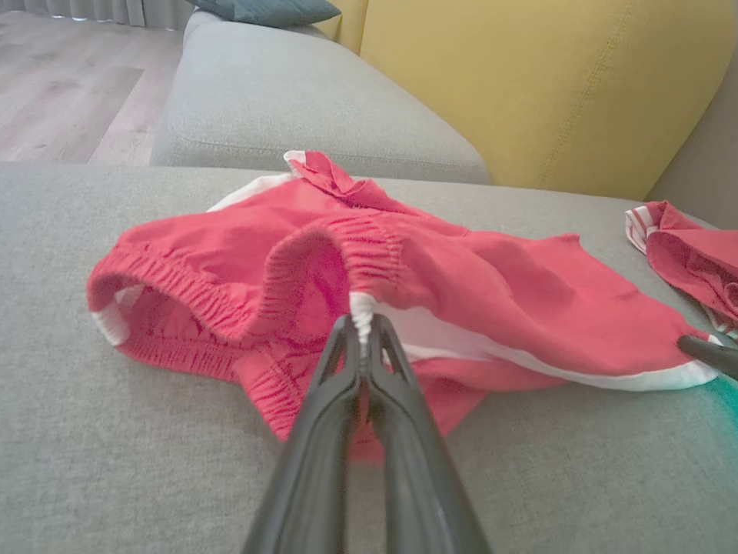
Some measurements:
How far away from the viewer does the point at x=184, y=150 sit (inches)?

20.1 inches.

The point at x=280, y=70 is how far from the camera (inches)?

30.4 inches.

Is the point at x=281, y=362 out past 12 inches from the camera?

Nope.

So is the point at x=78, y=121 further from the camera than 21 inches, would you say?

Yep.

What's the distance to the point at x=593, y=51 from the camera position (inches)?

21.9 inches.

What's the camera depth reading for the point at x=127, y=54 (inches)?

81.4 inches.

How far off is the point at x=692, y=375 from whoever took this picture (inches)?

9.3 inches.

